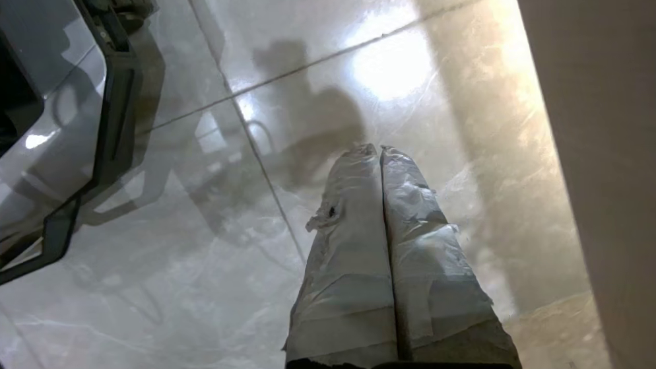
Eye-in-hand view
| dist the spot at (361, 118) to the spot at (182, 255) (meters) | 0.423 |
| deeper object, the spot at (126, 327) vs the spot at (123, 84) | spot at (126, 327) |
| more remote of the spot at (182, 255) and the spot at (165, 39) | spot at (182, 255) |
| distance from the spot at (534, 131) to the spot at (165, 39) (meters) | 0.640 |
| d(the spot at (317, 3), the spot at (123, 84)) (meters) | 0.328 |
